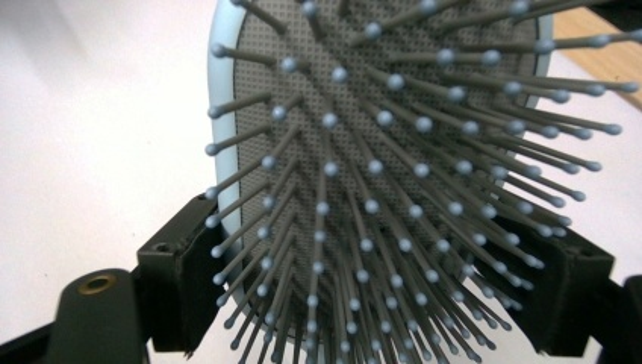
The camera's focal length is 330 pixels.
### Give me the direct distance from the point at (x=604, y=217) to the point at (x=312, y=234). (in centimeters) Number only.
25.6

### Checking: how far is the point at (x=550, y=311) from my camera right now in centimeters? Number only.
6.3

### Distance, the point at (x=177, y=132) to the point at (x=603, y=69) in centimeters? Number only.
36.1

